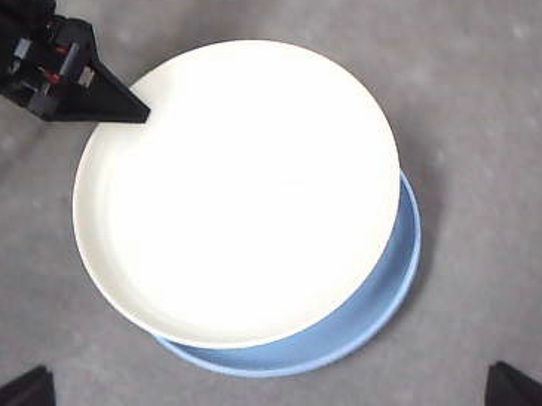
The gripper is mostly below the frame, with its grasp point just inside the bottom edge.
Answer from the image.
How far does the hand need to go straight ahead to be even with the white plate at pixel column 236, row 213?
30 centimetres
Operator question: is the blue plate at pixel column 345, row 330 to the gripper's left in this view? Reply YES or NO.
NO
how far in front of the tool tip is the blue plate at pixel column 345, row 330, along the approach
25 centimetres
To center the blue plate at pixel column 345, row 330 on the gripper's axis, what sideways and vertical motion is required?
5 centimetres right; 14 centimetres down
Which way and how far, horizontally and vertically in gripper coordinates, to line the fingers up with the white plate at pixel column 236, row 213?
2 centimetres left; 8 centimetres down
